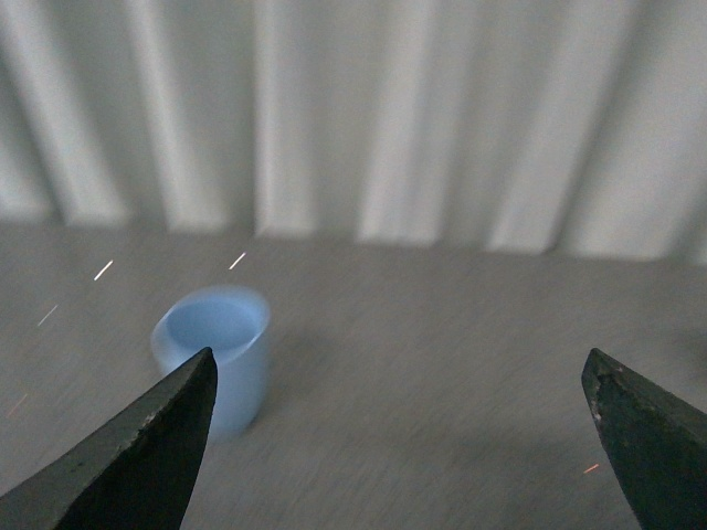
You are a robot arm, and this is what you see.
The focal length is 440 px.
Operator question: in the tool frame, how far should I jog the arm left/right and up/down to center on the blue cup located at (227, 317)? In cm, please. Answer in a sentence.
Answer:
The sideways and vertical offset from the gripper's axis to the blue cup located at (227, 317) is 11.5 centimetres left and 15.1 centimetres down.
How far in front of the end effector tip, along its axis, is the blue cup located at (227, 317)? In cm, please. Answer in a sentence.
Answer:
The approach depth from the fingertips to the blue cup located at (227, 317) is about 22.6 centimetres.
